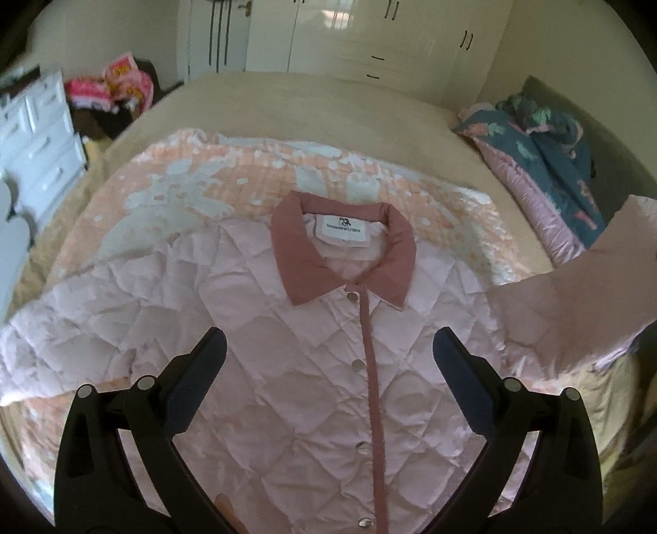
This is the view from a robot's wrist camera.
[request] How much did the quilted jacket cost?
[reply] The photo doesn't show a price, so I can't tell what the jacket cost.
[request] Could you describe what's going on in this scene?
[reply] A pale pink quilted jacket with a darker pink collar is spread out on a bed, over a peach patterned cloth. Two black gripper jaws reach in from the bottom of the view. White cabinets stand at the back of the room, and some folded, patterned fabric lies on the right side of the bed.
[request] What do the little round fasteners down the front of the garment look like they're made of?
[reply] Shiny metal
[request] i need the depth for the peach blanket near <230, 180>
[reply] 46.3 cm
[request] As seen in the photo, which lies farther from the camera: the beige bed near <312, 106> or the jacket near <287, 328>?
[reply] the beige bed
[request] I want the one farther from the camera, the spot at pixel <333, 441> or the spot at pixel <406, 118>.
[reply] the spot at pixel <406, 118>
